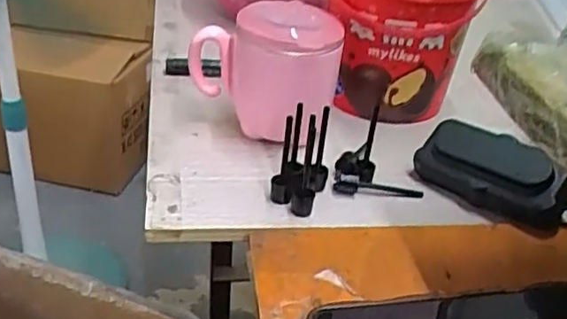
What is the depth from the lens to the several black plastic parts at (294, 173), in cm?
45.1
